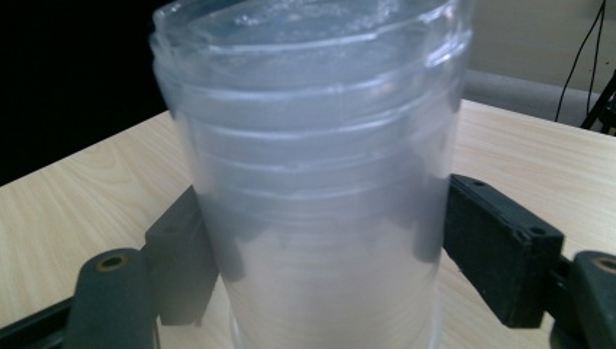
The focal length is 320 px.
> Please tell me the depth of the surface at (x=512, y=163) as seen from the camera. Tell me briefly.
The surface at (x=512, y=163) sits 11.6 inches from the camera.
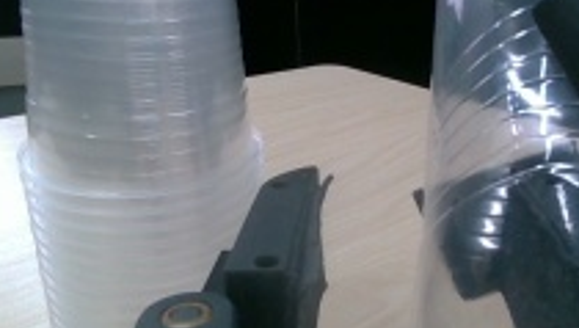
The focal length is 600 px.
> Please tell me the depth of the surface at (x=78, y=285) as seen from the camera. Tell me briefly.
The surface at (x=78, y=285) sits 6.9 inches from the camera.
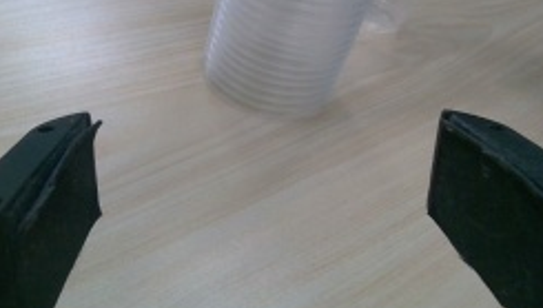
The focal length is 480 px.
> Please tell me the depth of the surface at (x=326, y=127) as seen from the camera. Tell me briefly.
The surface at (x=326, y=127) sits 9.6 inches from the camera.
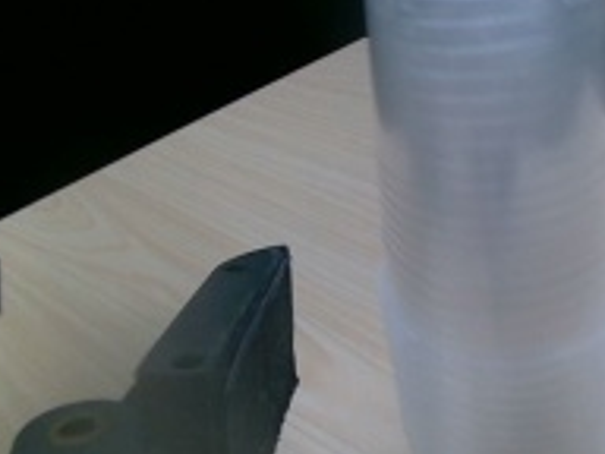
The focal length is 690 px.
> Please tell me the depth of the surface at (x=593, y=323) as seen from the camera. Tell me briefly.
The surface at (x=593, y=323) sits 6.3 inches from the camera.
